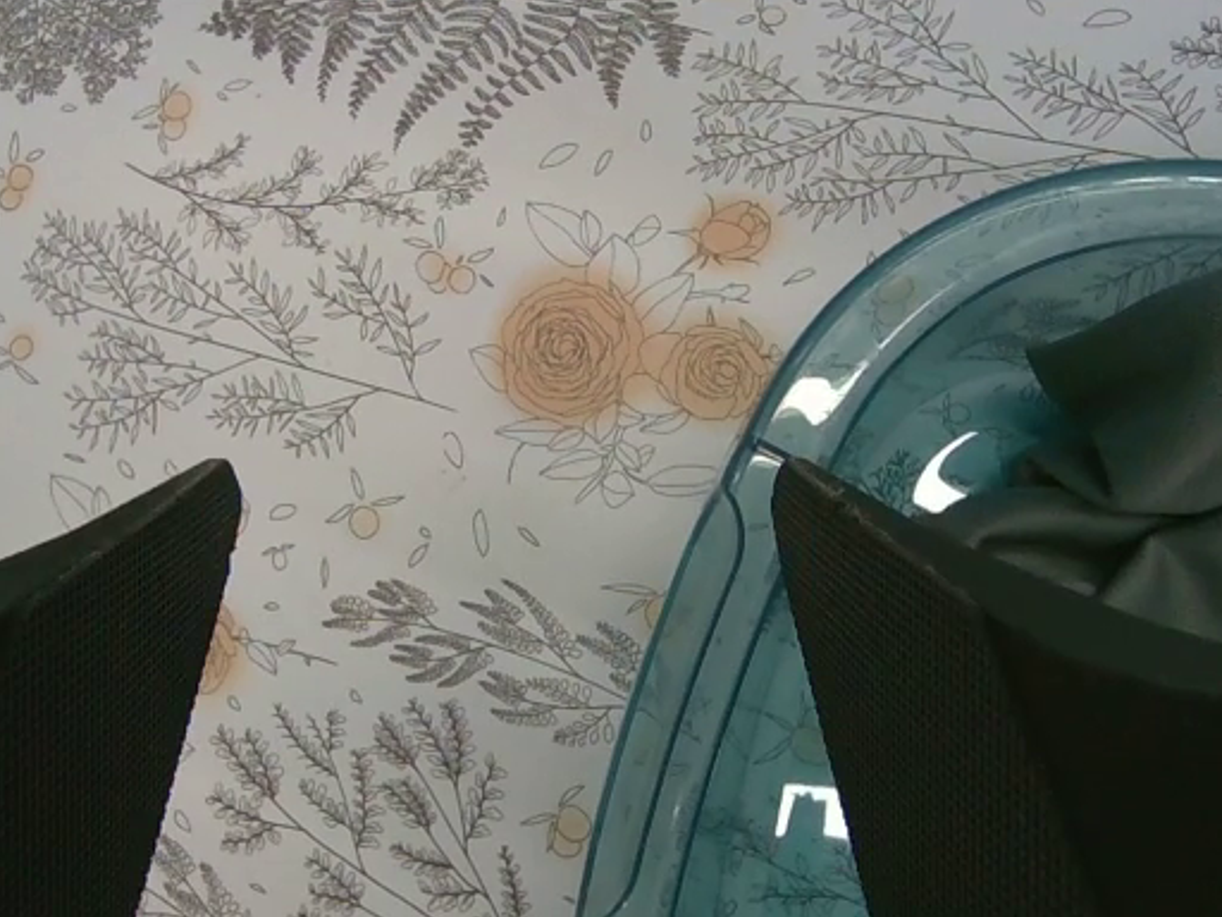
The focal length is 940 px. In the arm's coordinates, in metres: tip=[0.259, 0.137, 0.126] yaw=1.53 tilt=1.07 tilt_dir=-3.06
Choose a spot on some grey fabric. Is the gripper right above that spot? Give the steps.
Grey fabric: pixel (1144, 512)
Where the gripper would land: (596, 505)
Gap right in the picture ≈ 0.121 m
Gap up in the picture ≈ -0.004 m
Picture right, in the arm's axes = (cos(yaw), sin(yaw)) = (cos(1.53), sin(1.53)) = (0.041, 0.999)
Picture up, in the arm's axes = (-sin(yaw), cos(yaw)) = (-0.999, 0.041)
Move = gap right × picture right + gap up × picture up = 0.121 × (0.041, 0.999) + (-0.004) × (-0.999, 0.041) = (0.009, 0.121) m
Target = tip + move = (0.259, 0.137) + (0.009, 0.121) = (0.268, 0.258) m
Length of the move = √(0.009² + 0.121²) = 0.121 m
Lined up (within 0.02 m)? 0.121 ≥ 0.02, so no
